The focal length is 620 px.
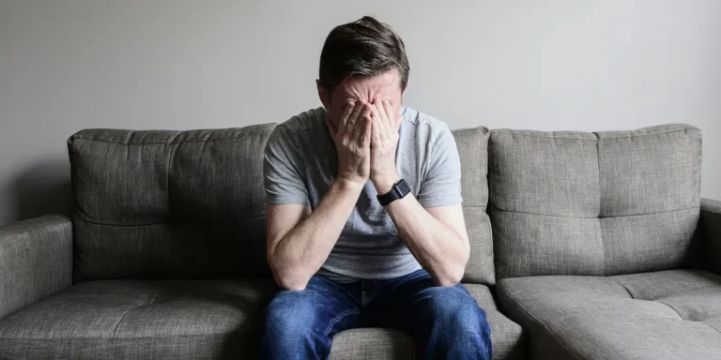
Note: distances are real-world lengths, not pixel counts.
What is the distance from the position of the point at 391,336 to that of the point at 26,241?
114cm

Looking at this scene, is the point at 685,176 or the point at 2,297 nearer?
the point at 2,297

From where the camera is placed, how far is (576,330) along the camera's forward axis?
4.69 ft

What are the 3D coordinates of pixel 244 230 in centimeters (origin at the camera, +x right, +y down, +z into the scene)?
(-38, 16, 202)

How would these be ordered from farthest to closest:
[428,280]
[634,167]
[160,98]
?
[160,98]
[634,167]
[428,280]

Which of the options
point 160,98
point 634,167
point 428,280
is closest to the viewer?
point 428,280

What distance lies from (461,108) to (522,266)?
71 cm

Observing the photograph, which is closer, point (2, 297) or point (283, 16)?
point (2, 297)

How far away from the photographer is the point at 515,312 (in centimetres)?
169

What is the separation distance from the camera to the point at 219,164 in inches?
80.4

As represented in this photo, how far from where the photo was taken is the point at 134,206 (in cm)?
205

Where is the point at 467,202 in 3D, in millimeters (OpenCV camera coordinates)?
(349, 75, 2025)

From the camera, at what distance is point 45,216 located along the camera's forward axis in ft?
6.82

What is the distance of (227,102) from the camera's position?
7.89ft

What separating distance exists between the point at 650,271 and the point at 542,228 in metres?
0.39

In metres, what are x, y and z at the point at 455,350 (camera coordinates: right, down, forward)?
(0.20, 0.36, 1.32)

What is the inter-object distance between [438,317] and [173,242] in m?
1.03

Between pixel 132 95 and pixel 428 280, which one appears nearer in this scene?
pixel 428 280

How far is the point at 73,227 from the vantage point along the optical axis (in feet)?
6.86

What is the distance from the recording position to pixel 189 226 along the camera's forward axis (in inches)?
80.9

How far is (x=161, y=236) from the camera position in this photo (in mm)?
2045

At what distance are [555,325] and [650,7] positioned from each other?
1.50 m

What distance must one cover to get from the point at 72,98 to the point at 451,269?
1691 millimetres
